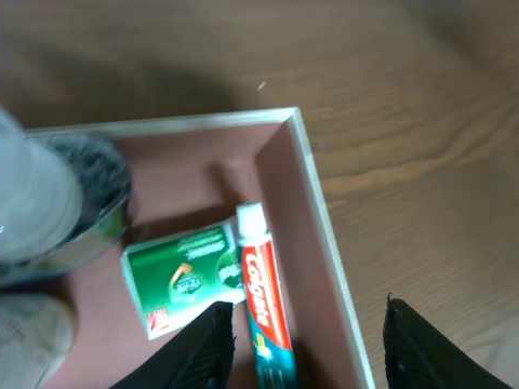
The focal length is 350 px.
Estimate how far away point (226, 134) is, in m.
0.202
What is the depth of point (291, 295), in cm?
26.3
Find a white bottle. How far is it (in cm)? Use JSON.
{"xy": [15, 187], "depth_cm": 9.3}
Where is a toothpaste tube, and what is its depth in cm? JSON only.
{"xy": [275, 363], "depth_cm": 22.1}
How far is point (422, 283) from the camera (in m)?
0.321
